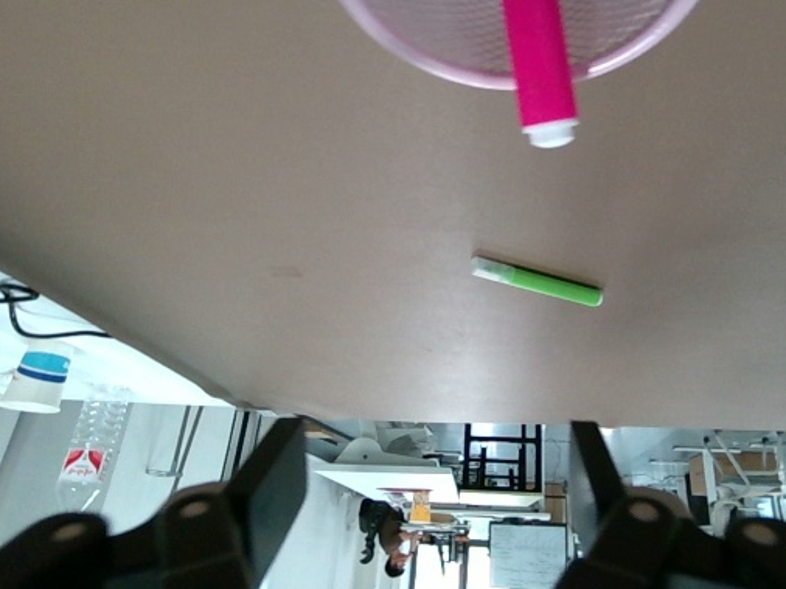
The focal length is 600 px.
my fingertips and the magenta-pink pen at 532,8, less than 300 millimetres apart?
yes
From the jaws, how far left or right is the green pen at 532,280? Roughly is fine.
right: 56 millimetres
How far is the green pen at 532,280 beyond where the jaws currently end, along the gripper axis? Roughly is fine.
approximately 346 millimetres
